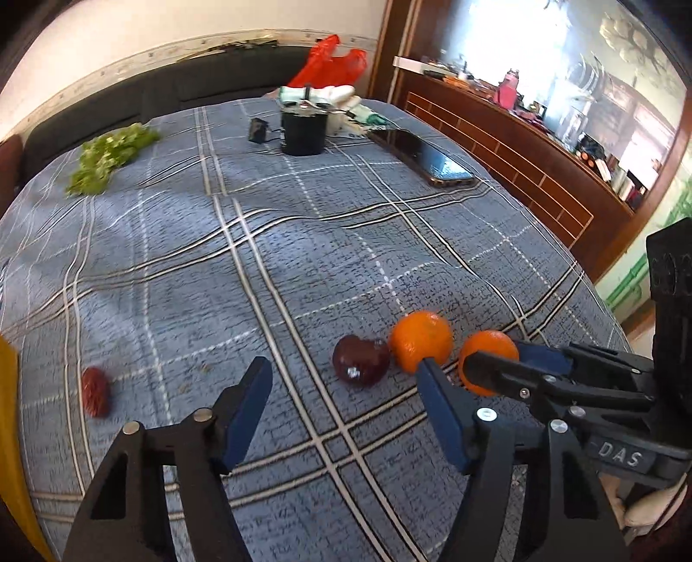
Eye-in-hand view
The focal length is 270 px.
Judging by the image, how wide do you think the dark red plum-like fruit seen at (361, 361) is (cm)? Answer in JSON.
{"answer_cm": 3.0}
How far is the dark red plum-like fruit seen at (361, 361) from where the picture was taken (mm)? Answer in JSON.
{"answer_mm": 127}
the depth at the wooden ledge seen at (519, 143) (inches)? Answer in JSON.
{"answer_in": 24.9}
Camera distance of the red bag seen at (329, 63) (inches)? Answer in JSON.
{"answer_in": 29.3}
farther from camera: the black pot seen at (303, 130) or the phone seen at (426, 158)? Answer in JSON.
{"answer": "phone"}
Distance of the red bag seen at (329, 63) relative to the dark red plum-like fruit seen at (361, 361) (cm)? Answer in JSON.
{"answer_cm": 110.2}
